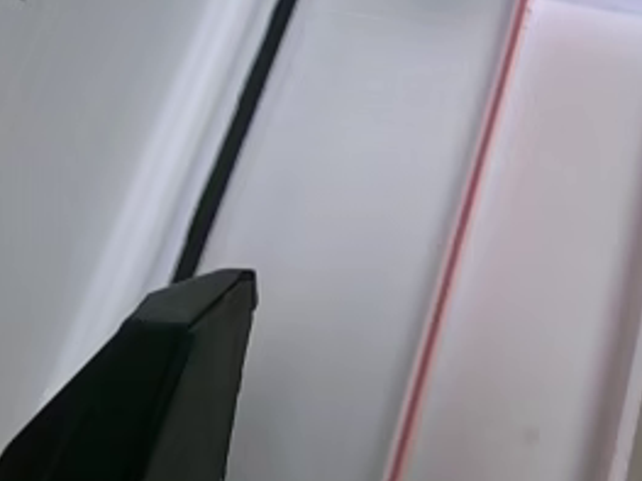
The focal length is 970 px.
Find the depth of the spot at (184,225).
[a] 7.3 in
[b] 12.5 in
a
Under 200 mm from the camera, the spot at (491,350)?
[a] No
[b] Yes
b
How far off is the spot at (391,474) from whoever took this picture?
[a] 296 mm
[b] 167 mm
b
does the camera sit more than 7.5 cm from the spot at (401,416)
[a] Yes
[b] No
a
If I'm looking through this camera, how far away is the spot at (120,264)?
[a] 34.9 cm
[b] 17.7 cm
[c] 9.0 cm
b
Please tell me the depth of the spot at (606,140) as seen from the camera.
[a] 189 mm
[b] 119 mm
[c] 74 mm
a
